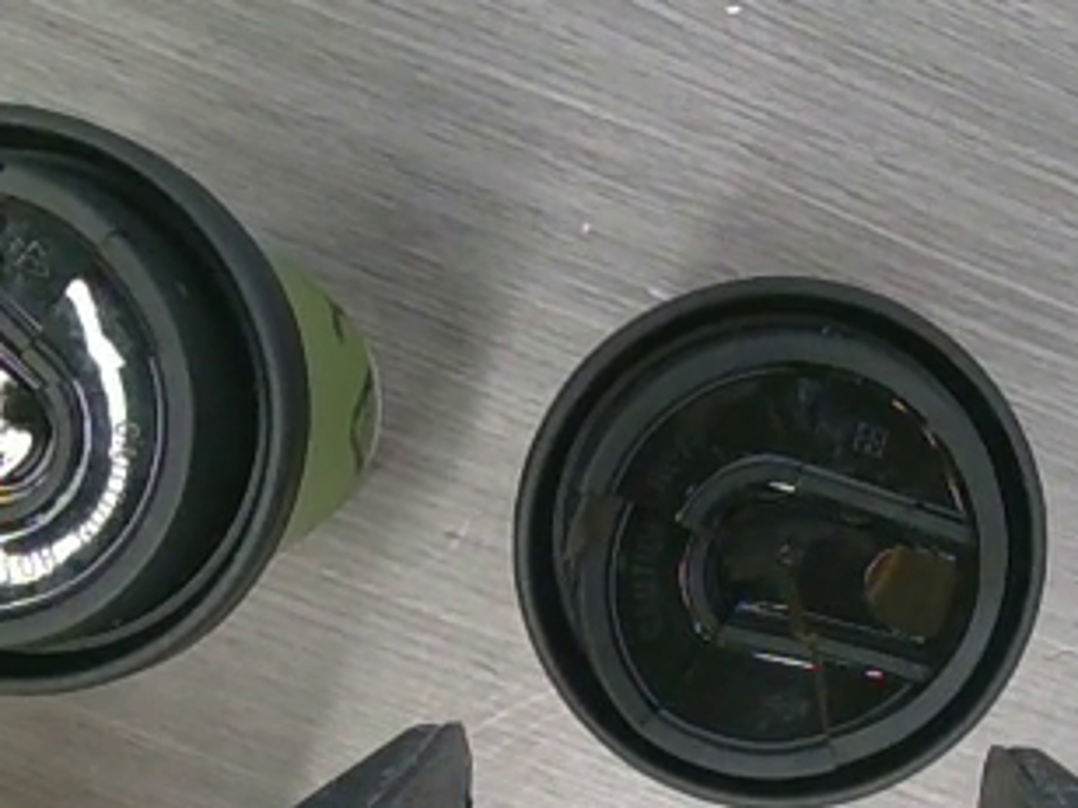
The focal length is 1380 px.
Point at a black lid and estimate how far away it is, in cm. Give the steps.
Pixel: (782, 536)
Edges: (516, 542), (1044, 542)
Size in the image = 1044 − 516 = 528 px
Actual size ≈ 8.8 cm
Depth = focal length × actual size ÷ size in the image = 1380 × 8.8 ÷ 528 = 23.0 cm
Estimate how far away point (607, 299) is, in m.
0.312
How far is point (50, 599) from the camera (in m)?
0.201
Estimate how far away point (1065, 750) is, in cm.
32.9
